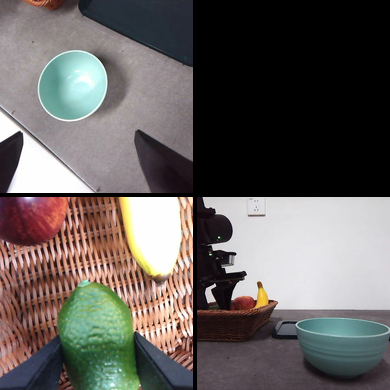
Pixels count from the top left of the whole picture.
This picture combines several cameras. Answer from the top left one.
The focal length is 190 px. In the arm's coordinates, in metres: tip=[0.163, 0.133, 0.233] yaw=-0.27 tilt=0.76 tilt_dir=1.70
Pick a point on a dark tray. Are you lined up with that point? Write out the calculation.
Dark tray: at (151, 20)
Going straight down, the gripper lands at: (122, 147)
Gap right in the image ≈ 0.066 m
Gap up in the image ≈ 0.222 m
Image right, in the arm's axes = (cos(yaw), sin(yaw)) = (cos(-0.27), sin(-0.27)) = (0.964, -0.267)
Image up, in the arm's axes = (-sin(yaw), cos(yaw)) = (0.267, 0.964)
Move = gap right * image right + gap up * image up = 0.066 * (0.964, -0.267) + 0.222 * (0.267, 0.964) = (0.123, 0.196) m
Goal = tip + move = (0.163, 0.133) + (0.123, 0.196) = (0.286, 0.329) m
Length of the move = sqrt(0.123^2 + 0.196^2) = 0.231 m
Lined up (within 0.02 m)? 0.231 >= 0.02, so no
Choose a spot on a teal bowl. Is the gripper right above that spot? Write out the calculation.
Teal bowl: at (72, 85)
Going straight down, the gripper lands at: (122, 147)
Gap right in the image ≈ -0.086 m
Gap up in the image ≈ 0.114 m
Image right, in the arm's axes = (cos(yaw), sin(yaw)) = (cos(-0.27), sin(-0.27)) = (0.964, -0.267)
Image up, in the arm's axes = (-sin(yaw), cos(yaw)) = (0.267, 0.964)
Move = gap right * image right + gap up * image up = -0.086 * (0.964, -0.267) + 0.114 * (0.267, 0.964) = (-0.052, 0.133) m
Goal = tip + move = (0.163, 0.133) + (-0.052, 0.133) = (0.111, 0.266) m
Length of the move = sqrt((-0.052)^2 + 0.133^2) = 0.143 m
Lined up (within 0.02 m)? 0.143 >= 0.02, so no
